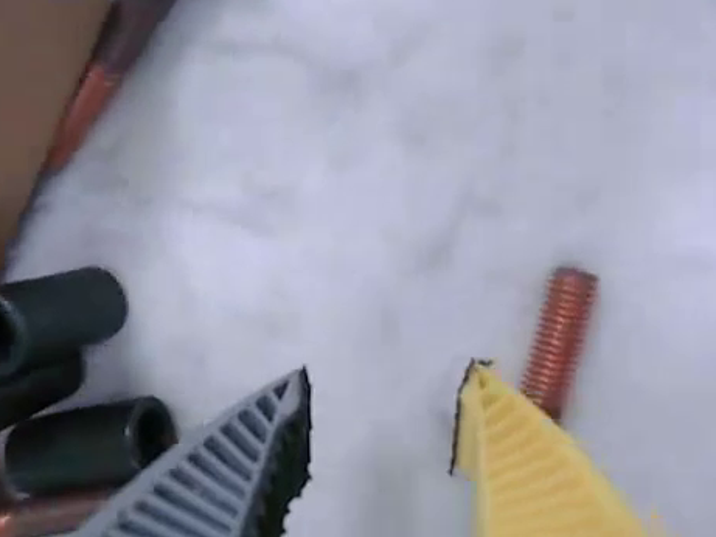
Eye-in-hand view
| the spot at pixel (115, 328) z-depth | 0.165 metres |
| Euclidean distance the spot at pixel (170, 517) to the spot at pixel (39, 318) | 0.077 metres |
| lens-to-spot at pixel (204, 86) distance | 0.148 metres |
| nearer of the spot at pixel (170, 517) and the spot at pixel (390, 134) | the spot at pixel (170, 517) |
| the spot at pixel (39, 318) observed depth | 0.150 metres |
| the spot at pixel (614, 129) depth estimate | 0.143 metres |
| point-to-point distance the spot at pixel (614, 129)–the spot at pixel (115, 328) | 0.119 metres |
